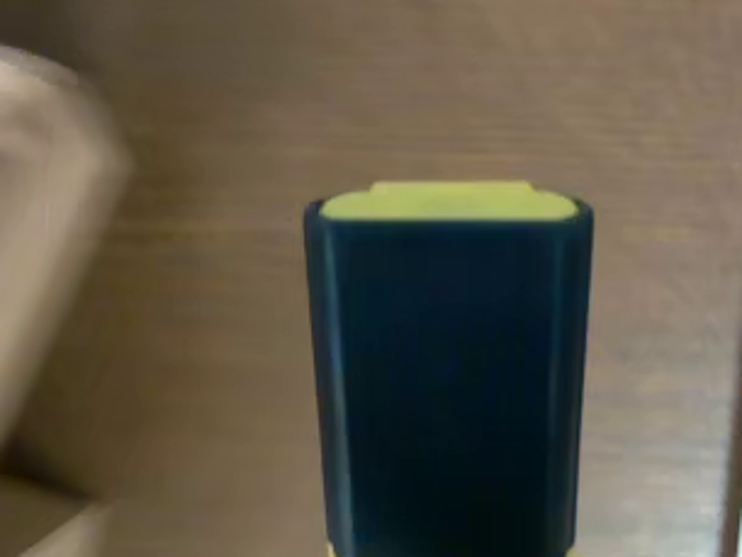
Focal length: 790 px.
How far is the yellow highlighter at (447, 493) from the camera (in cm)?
7.0
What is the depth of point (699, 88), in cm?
22.4
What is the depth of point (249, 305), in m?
0.25
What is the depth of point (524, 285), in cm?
6.4
